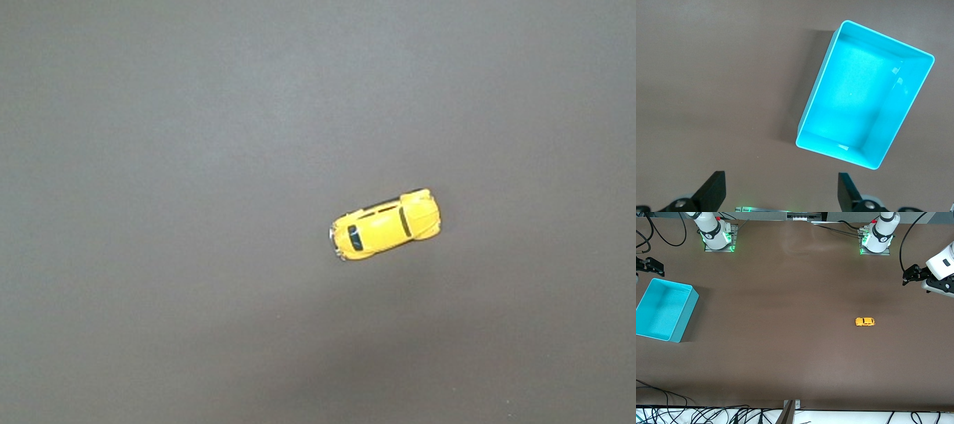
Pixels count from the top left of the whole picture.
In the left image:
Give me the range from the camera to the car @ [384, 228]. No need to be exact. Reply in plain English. About 515 mm from the camera.
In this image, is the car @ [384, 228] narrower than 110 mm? Yes.
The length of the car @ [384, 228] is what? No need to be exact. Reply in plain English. I'd guess 108 mm.
